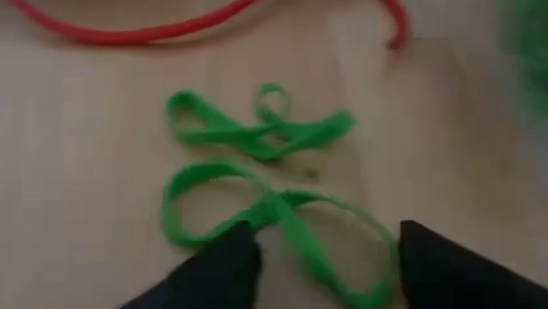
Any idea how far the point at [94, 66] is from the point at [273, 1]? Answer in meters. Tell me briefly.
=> The point at [94, 66] and the point at [273, 1] sit about 0.071 m from each other.
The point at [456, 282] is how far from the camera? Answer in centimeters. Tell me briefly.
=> Looking through the camera, the point at [456, 282] is about 7.4 cm away.
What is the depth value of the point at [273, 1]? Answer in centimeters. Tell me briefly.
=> The camera sees the point at [273, 1] at a depth of 16.5 cm.
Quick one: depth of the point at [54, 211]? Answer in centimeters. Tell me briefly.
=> In camera coordinates, the point at [54, 211] has a depth of 11.6 cm.
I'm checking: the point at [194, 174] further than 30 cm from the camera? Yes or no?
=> No
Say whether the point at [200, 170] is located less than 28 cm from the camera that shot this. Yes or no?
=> Yes
